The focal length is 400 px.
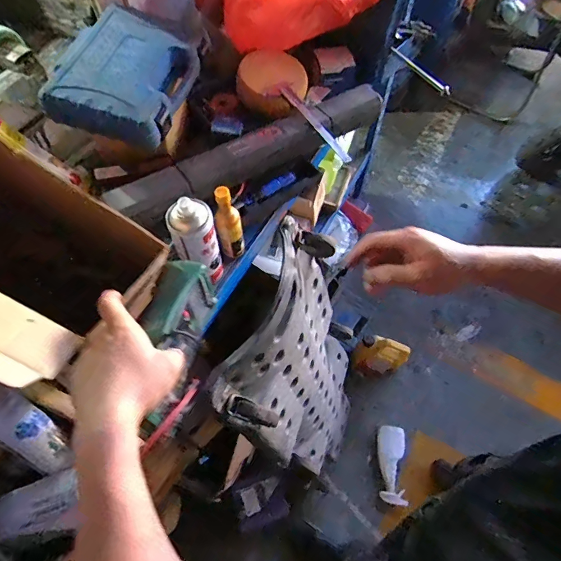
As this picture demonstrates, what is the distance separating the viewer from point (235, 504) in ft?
4.180

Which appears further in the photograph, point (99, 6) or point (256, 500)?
point (256, 500)

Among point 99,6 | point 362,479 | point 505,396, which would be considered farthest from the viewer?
point 505,396

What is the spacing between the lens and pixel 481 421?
1.413 metres

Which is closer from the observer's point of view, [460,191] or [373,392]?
[373,392]

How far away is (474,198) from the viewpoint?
203.8 centimetres

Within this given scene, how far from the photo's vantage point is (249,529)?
1.258 metres

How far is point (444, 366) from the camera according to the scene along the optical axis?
63.08 inches

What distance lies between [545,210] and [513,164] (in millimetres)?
282

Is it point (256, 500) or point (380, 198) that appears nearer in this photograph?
point (256, 500)

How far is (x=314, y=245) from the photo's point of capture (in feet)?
2.856

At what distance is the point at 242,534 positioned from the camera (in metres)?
1.251

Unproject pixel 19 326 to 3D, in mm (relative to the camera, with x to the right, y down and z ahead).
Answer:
(-253, 45, 387)

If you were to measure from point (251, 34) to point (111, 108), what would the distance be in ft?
1.232

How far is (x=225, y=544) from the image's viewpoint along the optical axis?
1231mm

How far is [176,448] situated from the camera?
785mm

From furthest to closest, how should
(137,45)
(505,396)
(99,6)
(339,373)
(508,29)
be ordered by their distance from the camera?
(508,29) → (505,396) → (339,373) → (99,6) → (137,45)

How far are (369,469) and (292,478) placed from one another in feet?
0.912

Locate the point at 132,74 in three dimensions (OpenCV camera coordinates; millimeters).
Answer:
(-246, -342, 662)

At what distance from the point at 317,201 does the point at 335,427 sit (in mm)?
722

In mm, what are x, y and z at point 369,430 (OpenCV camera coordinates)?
(316, 533, 1418)

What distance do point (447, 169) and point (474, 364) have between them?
3.623 feet

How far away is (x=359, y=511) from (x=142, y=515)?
3.821 feet
